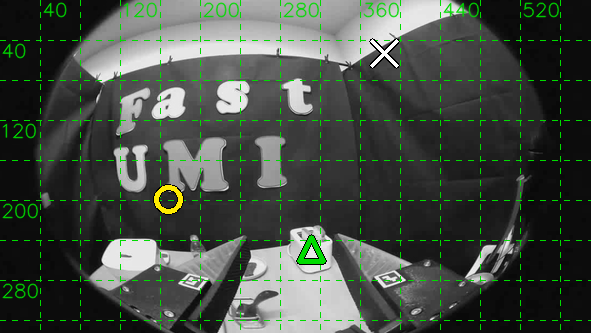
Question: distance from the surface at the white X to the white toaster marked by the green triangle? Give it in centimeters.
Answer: 129.3 centimetres

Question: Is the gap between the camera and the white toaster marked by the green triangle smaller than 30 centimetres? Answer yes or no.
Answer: No

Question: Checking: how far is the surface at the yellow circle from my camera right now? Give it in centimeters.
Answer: 75.6 centimetres

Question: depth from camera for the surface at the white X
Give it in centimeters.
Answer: 78.9 centimetres

